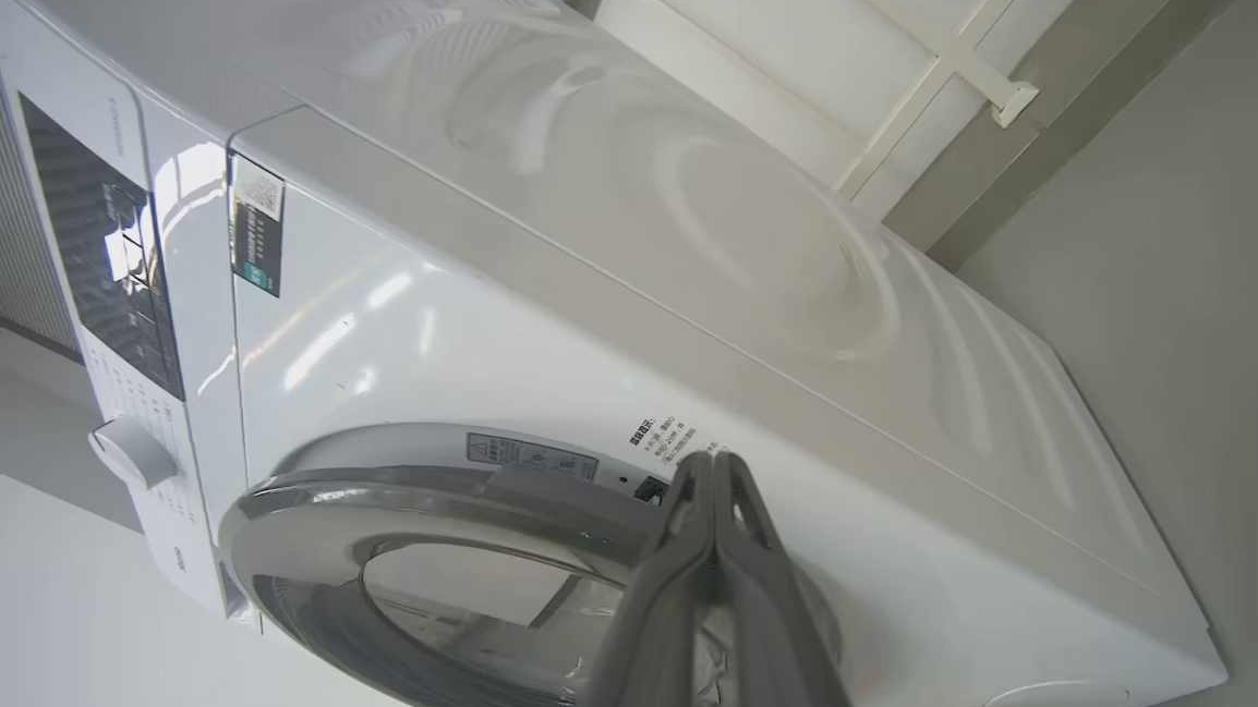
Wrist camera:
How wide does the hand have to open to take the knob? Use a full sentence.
The estimated width of the knob is 51 mm.
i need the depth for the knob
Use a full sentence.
Relative to the camera, the knob sits at a depth of 335 mm.
